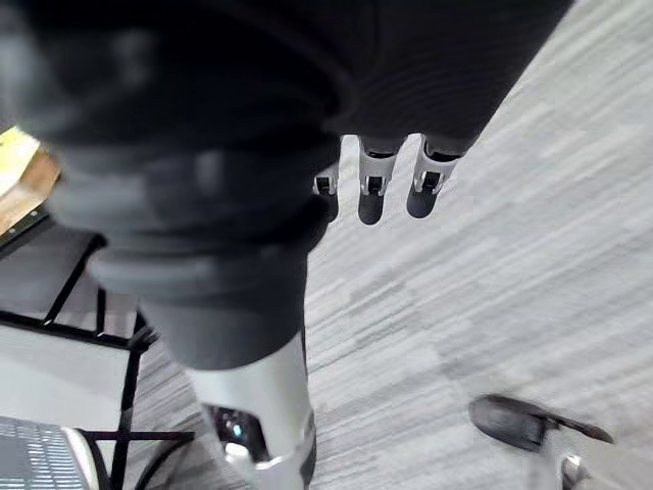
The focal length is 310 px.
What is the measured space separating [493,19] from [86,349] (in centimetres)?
148.1

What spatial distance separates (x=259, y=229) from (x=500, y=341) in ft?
2.168

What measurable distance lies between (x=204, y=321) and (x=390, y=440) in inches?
27.57

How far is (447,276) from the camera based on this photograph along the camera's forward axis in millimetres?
681

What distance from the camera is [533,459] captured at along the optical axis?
1.669 feet

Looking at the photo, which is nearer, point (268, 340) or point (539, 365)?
point (268, 340)

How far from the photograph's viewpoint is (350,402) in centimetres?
71.4

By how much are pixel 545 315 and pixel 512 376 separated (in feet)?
0.414

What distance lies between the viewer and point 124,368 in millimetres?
1205

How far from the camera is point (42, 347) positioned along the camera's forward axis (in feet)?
3.516

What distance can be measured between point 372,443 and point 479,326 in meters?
0.332

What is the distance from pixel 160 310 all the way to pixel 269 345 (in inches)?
0.95

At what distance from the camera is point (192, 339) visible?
0.214 ft

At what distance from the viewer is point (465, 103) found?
0.077m

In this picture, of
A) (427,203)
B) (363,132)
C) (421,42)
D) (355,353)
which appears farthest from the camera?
(355,353)

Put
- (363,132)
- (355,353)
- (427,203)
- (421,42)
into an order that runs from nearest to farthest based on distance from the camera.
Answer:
(421,42)
(363,132)
(427,203)
(355,353)

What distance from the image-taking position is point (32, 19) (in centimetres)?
3.7

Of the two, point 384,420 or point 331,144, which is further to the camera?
point 384,420

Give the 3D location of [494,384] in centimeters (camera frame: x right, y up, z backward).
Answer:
(32.7, -23.7, -57.3)

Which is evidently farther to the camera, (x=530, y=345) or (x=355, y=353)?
(x=355, y=353)

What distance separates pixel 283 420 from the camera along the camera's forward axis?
0.078 metres

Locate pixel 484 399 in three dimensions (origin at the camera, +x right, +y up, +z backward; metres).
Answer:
(0.307, -0.264, -0.570)

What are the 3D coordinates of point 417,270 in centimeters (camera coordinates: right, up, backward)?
(23.3, -3.0, -72.1)
